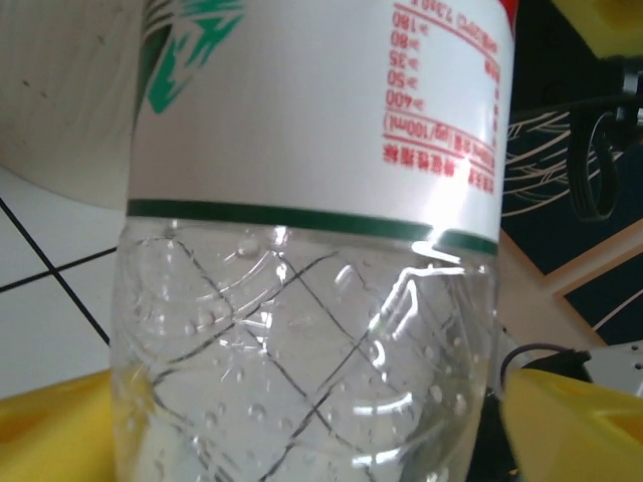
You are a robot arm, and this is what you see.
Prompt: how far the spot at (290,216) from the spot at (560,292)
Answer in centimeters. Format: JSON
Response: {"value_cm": 71.7}

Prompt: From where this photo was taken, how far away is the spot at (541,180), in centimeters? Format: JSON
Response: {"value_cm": 61.5}

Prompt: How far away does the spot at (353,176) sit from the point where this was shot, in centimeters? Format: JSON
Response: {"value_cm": 6.3}

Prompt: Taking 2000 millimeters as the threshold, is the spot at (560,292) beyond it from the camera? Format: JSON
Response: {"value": false}

